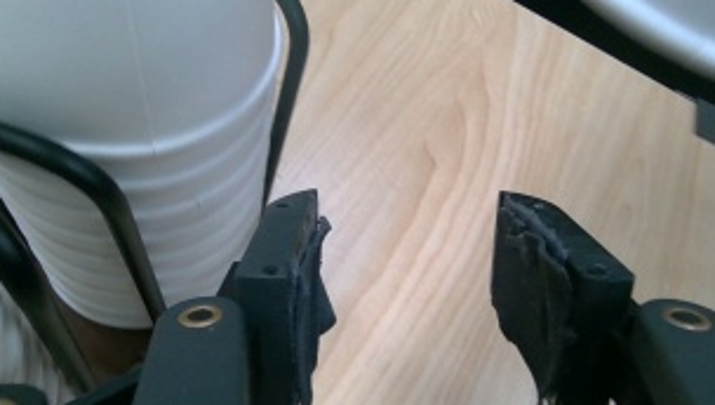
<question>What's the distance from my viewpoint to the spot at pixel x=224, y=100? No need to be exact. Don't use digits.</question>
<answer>one hundred twenty-three millimetres</answer>
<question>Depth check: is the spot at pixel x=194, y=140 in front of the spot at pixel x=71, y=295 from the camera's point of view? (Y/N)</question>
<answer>Y</answer>
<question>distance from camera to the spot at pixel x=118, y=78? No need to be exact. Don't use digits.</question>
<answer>one hundred three millimetres</answer>
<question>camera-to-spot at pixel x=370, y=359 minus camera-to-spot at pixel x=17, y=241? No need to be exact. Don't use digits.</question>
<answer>one hundred thirty-two millimetres</answer>
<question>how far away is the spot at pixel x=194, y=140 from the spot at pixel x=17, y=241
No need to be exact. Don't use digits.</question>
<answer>forty-three millimetres</answer>
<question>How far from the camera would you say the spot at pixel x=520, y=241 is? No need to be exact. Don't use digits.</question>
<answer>ninety-seven millimetres</answer>
